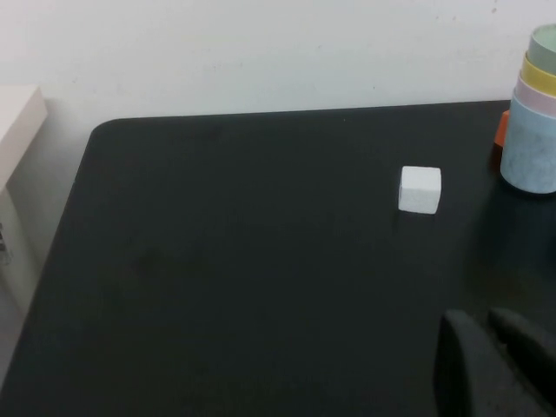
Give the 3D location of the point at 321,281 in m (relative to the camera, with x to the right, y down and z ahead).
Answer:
(0.033, 0.054, 0.416)

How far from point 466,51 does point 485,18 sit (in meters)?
0.040

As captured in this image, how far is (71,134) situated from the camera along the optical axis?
25.40 inches

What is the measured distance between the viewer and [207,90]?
621 mm

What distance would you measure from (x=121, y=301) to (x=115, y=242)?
0.071 metres

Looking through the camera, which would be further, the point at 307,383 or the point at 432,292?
the point at 432,292

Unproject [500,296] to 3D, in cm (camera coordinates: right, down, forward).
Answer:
(16.6, 6.3, 40.1)

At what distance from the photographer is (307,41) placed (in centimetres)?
59.2

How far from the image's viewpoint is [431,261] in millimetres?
433

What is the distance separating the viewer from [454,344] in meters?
0.102

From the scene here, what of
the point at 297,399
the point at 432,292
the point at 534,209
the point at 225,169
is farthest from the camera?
the point at 225,169

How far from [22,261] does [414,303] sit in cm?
43.3

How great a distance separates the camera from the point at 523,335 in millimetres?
100

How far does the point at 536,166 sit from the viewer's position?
0.478 m

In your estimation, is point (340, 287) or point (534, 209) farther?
point (534, 209)

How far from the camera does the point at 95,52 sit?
1.908 ft

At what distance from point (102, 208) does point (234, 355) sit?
215mm

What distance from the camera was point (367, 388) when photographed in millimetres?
342

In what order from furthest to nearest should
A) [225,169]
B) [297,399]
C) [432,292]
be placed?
1. [225,169]
2. [432,292]
3. [297,399]

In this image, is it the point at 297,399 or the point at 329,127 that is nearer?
the point at 297,399

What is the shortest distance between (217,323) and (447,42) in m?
0.424

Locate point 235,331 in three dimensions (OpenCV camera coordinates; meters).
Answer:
(-0.032, 0.085, 0.380)

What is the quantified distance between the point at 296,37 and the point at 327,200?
20.4cm
